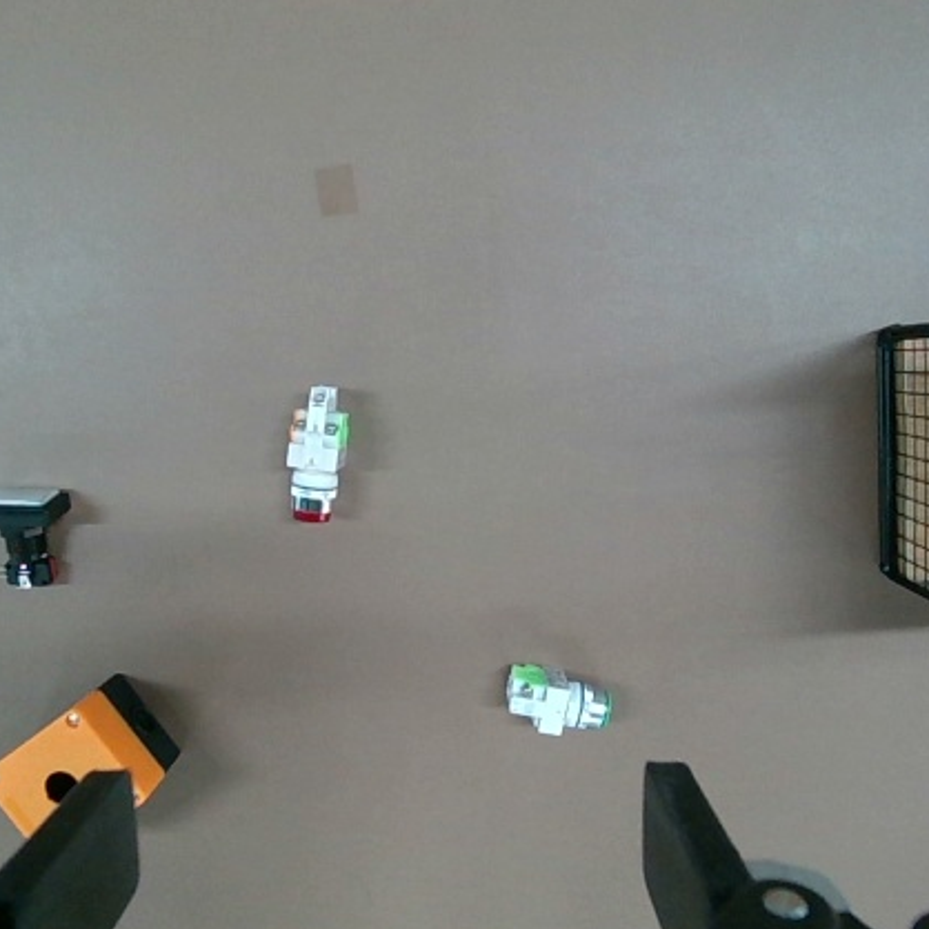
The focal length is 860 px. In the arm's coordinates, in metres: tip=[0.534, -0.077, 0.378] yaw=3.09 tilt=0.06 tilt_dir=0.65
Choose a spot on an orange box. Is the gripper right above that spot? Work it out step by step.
Orange box: at (110, 730)
Spot straight below the gripper: (459, 482)
Offset right in the image ≈ -0.215 m
Offset up in the image ≈ -0.142 m
Image right, in the arm's axes = (cos(yaw), sin(yaw)) = (cos(3.09), sin(3.09)) = (-0.999, 0.052)
Image up, in the arm's axes = (-sin(yaw), cos(yaw)) = (-0.052, -0.999)
Move = offset right × image right + offset up × image up = -0.215 × (-0.999, 0.052) + (-0.142) × (-0.052, -0.999) = (0.222, 0.131) m
Goal = tip + move = (0.534, -0.077) + (0.222, 0.131) = (0.756, 0.054) m
Distance to move = √(0.222² + 0.131²) = 0.258 m
Lined up (within 0.02 m)? 0.258 ≥ 0.02, so no
